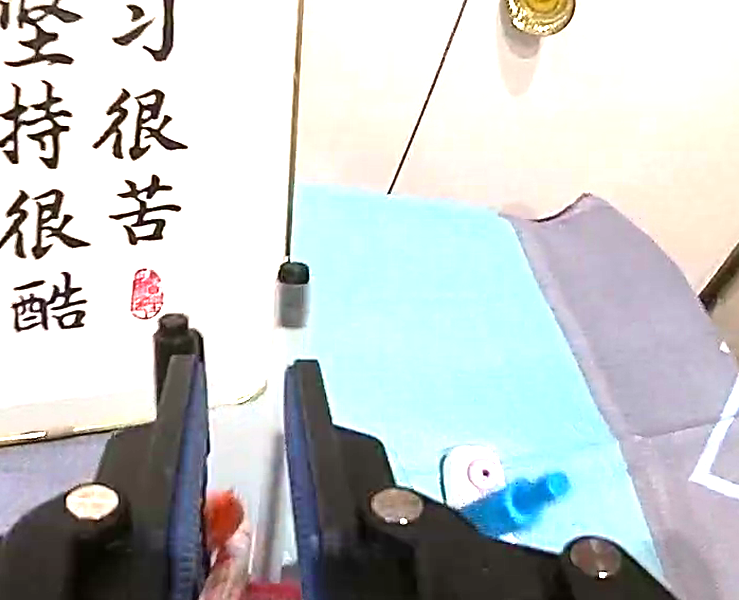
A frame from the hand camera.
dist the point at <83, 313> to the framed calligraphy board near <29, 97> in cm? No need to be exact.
Looks like 8 cm.
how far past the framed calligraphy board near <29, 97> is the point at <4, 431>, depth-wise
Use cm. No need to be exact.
4 cm.
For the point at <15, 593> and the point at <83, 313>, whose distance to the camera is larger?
The point at <83, 313>.
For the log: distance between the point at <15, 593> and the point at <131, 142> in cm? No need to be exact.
I'd say 17 cm.
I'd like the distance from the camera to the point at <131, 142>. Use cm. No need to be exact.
20 cm.
